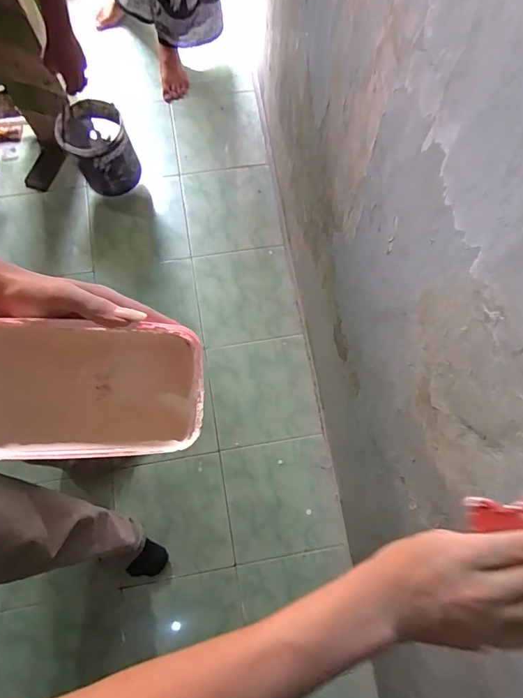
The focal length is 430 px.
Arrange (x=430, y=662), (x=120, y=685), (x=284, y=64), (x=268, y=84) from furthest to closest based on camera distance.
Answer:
(x=268, y=84) > (x=284, y=64) > (x=430, y=662) > (x=120, y=685)

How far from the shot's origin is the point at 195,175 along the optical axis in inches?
55.23

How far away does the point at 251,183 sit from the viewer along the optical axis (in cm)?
141.4

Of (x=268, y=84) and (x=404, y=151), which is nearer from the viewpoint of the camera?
(x=404, y=151)

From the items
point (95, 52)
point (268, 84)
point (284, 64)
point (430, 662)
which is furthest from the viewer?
point (95, 52)

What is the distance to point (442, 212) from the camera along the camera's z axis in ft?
1.498

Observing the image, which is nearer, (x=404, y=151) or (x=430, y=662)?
(x=404, y=151)

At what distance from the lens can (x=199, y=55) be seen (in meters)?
2.130

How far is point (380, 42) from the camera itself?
1.765ft

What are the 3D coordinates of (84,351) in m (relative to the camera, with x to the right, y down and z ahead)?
(-0.172, 0.002, 0.420)

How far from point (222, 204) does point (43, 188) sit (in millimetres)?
547

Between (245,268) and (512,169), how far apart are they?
102.2 cm

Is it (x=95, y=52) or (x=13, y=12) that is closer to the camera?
(x=13, y=12)

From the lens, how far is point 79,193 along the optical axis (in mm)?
1333

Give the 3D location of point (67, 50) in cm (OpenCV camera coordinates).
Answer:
(-41.5, -64.0, 93.7)

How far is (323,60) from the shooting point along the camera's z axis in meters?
0.863

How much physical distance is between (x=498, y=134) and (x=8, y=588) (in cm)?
133.1

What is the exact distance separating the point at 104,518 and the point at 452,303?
33.43 inches

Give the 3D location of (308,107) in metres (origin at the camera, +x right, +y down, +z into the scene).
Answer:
(0.109, -0.560, 1.007)

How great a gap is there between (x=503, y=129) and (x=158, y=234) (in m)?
1.163

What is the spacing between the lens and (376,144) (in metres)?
0.613

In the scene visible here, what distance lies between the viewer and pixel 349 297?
2.788 feet

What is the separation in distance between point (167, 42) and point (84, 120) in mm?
427
